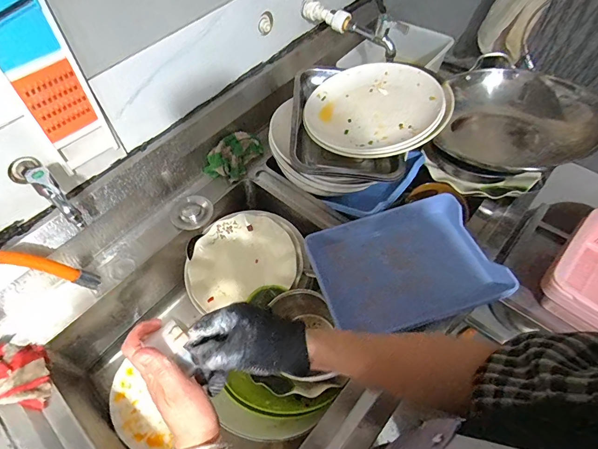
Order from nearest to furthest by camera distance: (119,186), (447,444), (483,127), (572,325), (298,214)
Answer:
1. (447,444)
2. (119,186)
3. (298,214)
4. (483,127)
5. (572,325)

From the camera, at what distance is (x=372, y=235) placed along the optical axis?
0.647m

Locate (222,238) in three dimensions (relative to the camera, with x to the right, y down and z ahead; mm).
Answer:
(-162, 29, 731)

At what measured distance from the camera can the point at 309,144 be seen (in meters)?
0.705

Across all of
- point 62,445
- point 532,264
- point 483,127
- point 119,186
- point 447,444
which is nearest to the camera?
point 447,444

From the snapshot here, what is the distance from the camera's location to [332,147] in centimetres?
67.1

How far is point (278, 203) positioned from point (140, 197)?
0.281 m

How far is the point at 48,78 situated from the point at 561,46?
3.279 ft

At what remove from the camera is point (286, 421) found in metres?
0.571

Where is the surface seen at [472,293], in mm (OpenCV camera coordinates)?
(279, 111, 595)

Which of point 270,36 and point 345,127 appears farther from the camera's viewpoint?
point 270,36

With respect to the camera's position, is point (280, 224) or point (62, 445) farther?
point (280, 224)

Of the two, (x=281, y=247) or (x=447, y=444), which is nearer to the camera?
(x=447, y=444)

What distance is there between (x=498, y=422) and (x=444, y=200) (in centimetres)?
43.6

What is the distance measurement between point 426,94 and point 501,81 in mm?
258

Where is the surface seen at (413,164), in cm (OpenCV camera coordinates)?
(23.7, -12.4, 75.5)

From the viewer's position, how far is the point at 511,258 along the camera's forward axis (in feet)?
4.037

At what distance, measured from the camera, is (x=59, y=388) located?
537 mm

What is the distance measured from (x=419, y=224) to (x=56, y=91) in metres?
0.625

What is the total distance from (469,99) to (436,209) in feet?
0.977

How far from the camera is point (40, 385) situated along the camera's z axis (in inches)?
20.61

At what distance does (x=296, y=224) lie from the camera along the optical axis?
2.560ft

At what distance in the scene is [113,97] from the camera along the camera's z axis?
0.590 metres
